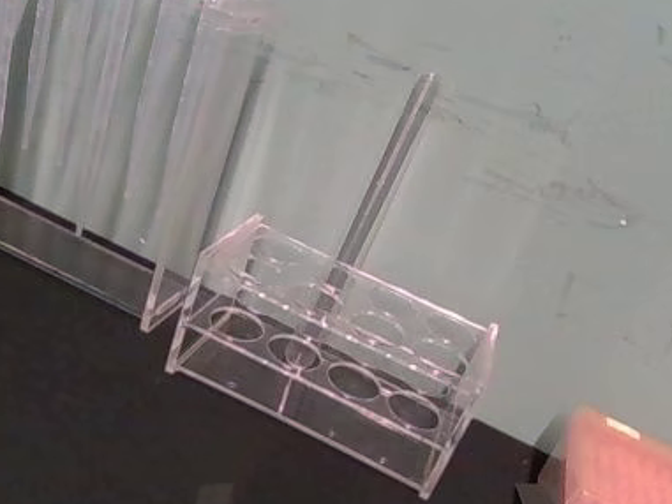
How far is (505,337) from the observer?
412 mm

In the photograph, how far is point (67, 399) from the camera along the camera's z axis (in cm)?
32.7

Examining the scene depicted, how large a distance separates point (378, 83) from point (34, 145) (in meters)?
0.239

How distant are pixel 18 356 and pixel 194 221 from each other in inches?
5.73

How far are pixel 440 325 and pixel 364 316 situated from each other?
4.6 centimetres

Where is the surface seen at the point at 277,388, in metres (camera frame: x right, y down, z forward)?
(-0.032, 0.076, 0.384)

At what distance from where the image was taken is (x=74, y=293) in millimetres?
403

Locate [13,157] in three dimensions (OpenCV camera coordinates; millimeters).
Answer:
(-218, -63, 472)

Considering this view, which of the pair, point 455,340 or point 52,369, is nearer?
point 52,369

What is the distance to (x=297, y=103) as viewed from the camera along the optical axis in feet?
1.330

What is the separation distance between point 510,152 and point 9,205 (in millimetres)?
320

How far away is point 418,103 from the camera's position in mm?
384

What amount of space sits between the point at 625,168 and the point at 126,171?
30.2 centimetres

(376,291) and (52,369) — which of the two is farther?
(376,291)

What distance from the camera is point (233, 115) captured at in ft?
1.375

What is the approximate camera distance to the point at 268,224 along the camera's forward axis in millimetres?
432

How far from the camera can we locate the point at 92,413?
0.325 m

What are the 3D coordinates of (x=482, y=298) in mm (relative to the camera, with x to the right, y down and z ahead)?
(86, 28, 409)

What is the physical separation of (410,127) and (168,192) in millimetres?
163

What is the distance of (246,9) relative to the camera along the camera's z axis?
345 millimetres
